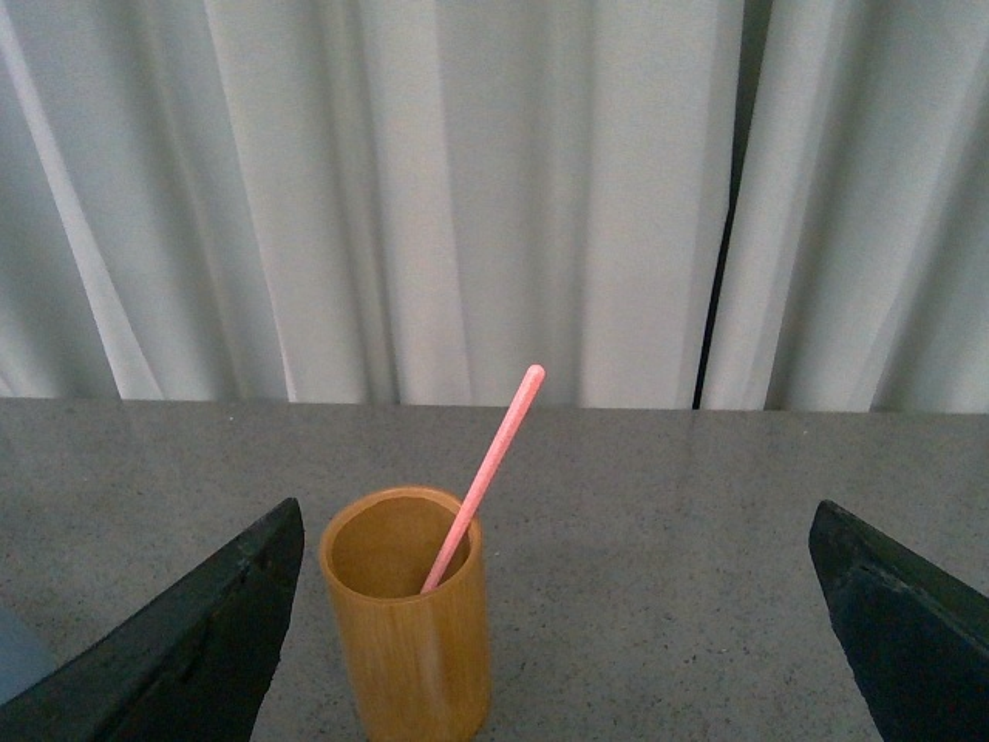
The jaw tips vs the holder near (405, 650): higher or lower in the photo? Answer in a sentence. In the photo, the jaw tips appear higher than the holder near (405, 650).
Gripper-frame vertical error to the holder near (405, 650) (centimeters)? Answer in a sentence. The tool-frame vertical offset from the gripper line to the holder comes out to 18.6 centimetres down.
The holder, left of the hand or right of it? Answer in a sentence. Relative to the end effector, the holder falls on the left.
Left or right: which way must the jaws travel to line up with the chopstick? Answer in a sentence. To line up with the chopstick, the gripper must shift left.
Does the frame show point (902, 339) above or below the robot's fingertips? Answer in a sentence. In the frame, point (902, 339) is above the robot's fingertips.
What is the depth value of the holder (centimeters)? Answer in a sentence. Relative to the camera, the holder sits at a depth of 28.9 centimetres.
